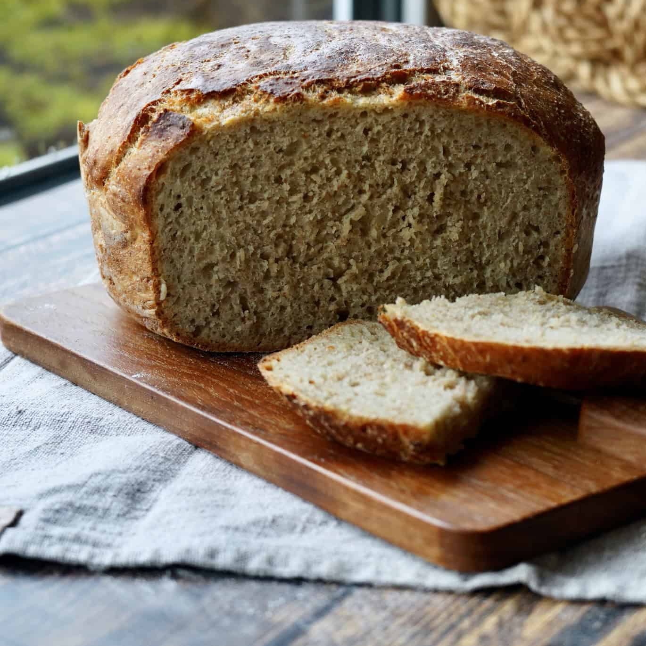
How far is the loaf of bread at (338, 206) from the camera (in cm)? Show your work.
Edge pixels: (90, 216), (600, 127)
Real size ≈ 18.2 cm
Apparent size = √((600 − 90)² + (216 − 127)²) = 518 px
Focal length ≈ 2120 px
Depth = focal length × real size ÷ apparent size = 2120 × 18.2 ÷ 518 = 74.5 cm
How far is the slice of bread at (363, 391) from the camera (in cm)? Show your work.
Edge pixels: (269, 354), (461, 447)
Real size ≈ 6.9 cm
Apparent size = √((461 − 269)² + (447 − 354)²) = 213 px
Depth = focal length × real size ÷ apparent size = 2120 × 6.9 ÷ 213 = 68.7 cm
